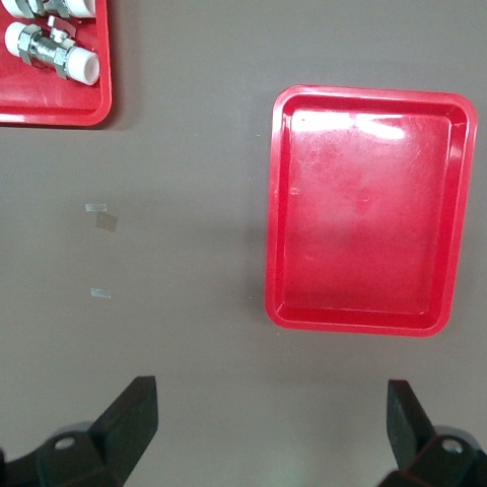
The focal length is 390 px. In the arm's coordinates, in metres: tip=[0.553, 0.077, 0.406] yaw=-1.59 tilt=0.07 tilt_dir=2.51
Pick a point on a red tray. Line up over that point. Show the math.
Red tray: pixel (370, 164)
Where the gripper would land: (303, 236)
Error right in the picture ≈ 0.095 m
Error up in the picture ≈ 0.101 m
Picture right, in the arm's axes = (cos(yaw), sin(yaw)) = (cos(-1.59), sin(-1.59)) = (-0.019, -1.000)
Picture up, in the arm's axes = (-sin(yaw), cos(yaw)) = (1.000, -0.019)
Move = error right * picture right + error up * picture up = 0.095 * (-0.019, -1.000) + 0.101 * (1.000, -0.019) = (0.099, -0.097) m
Goal = tip + move = (0.553, 0.077) + (0.099, -0.097) = (0.652, -0.020) m
Length of the move = sqrt(0.099^2 + (-0.097)^2) = 0.139 m
Lined up before the move (within 0.02 m)? 0.139 >= 0.02, so no
